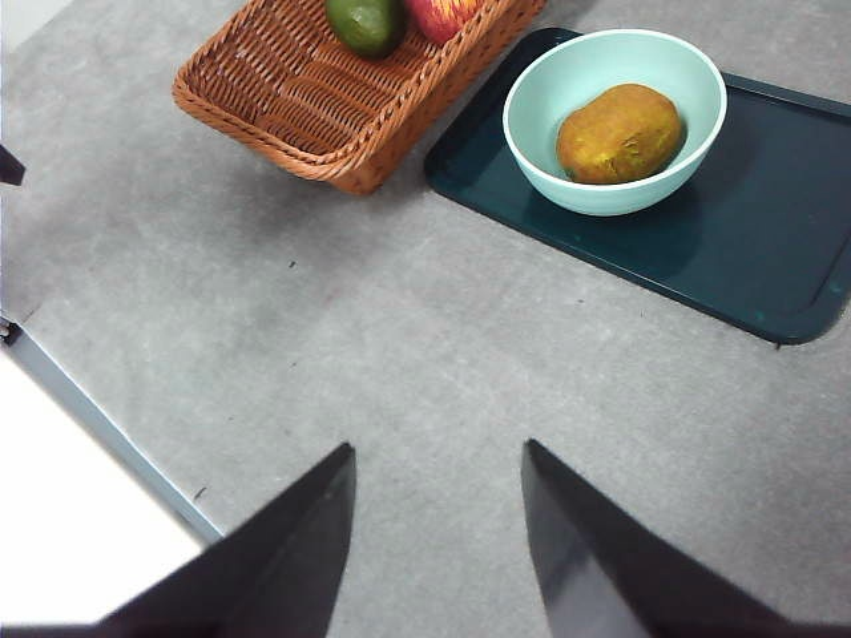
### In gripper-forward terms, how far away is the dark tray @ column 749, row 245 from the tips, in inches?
8.9 in

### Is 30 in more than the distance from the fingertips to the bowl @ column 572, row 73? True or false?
true

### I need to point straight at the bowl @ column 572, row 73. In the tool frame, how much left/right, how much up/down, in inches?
right 3.4 in, then up 3.1 in

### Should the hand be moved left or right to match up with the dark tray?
right

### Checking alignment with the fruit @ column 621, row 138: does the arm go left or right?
right

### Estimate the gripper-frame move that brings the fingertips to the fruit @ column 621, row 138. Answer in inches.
right 4.1 in, then up 1.7 in, then forward 9.8 in

